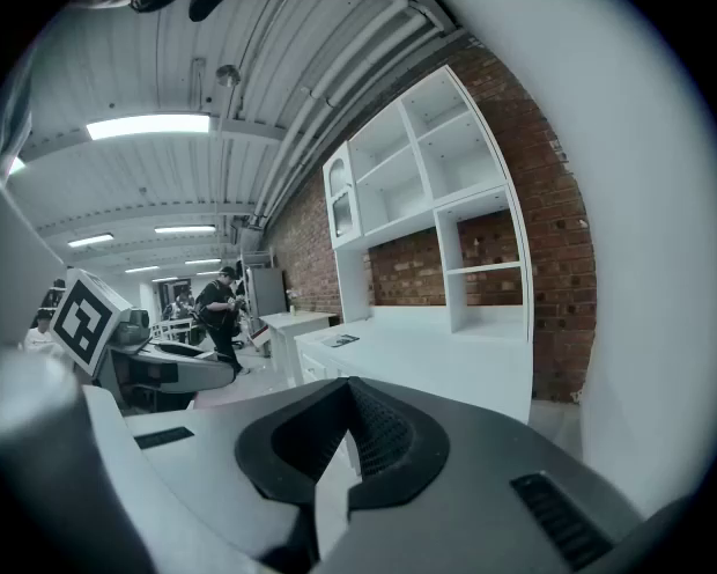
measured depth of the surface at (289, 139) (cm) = 135.1
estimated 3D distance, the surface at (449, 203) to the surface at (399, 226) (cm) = 27.7
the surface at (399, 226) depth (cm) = 81.2
